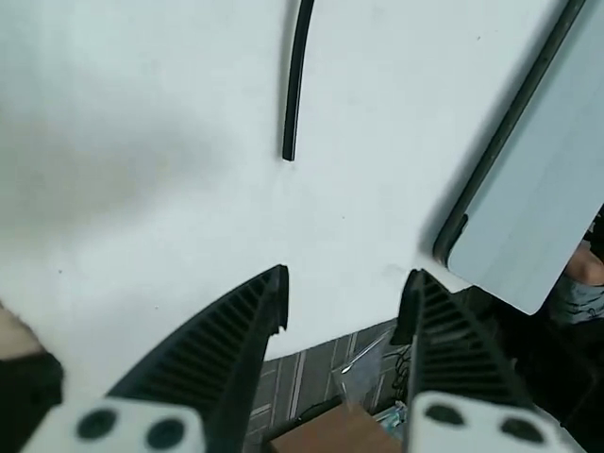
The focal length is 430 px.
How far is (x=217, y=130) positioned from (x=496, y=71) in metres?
0.166

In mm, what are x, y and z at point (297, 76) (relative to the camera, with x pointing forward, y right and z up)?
(154, 0, 52)

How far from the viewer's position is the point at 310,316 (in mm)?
227

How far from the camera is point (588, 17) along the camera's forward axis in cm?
23.8

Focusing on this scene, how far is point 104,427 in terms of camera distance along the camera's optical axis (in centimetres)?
7.3

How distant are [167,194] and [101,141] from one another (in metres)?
0.029

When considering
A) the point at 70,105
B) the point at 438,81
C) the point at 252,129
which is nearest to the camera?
the point at 70,105

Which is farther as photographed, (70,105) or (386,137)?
(386,137)

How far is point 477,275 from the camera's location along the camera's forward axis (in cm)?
28.7

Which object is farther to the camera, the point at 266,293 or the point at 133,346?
the point at 133,346

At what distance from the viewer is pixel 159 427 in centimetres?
7.4

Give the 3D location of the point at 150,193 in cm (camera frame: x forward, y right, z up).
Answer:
(14.4, -4.9, 0.9)

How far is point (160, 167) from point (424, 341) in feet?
0.320

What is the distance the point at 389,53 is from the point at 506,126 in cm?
11.3

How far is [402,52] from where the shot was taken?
0.607 feet

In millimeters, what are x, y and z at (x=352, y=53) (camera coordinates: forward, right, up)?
(170, 22, 66)

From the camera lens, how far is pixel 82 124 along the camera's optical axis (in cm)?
12.2

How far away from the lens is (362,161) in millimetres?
201

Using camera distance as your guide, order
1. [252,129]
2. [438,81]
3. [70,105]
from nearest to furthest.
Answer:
[70,105]
[252,129]
[438,81]

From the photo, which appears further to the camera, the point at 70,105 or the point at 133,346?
the point at 133,346

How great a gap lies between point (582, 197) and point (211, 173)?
0.286 metres

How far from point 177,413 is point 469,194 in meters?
0.229

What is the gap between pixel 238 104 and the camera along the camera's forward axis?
0.149m
